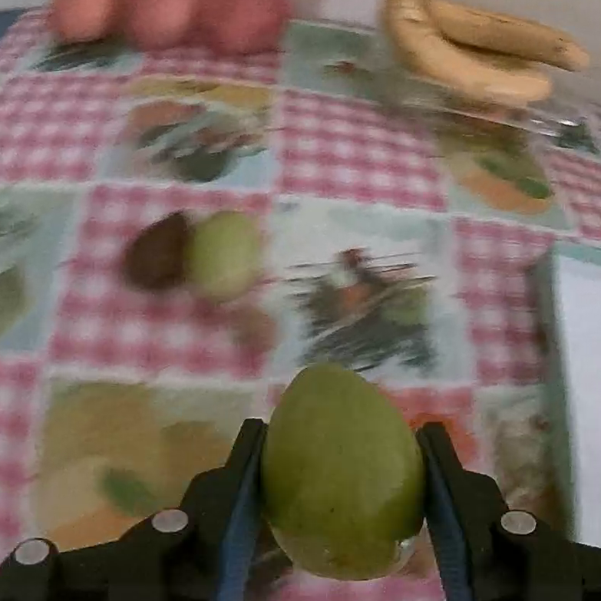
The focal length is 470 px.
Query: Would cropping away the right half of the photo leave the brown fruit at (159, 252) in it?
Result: yes
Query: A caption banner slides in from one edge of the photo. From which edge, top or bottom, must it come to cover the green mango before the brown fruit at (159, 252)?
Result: bottom
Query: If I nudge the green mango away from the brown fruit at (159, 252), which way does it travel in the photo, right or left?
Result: right
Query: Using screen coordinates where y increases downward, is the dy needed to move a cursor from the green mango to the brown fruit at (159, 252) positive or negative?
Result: negative
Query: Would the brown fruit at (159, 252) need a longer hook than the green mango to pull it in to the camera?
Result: yes
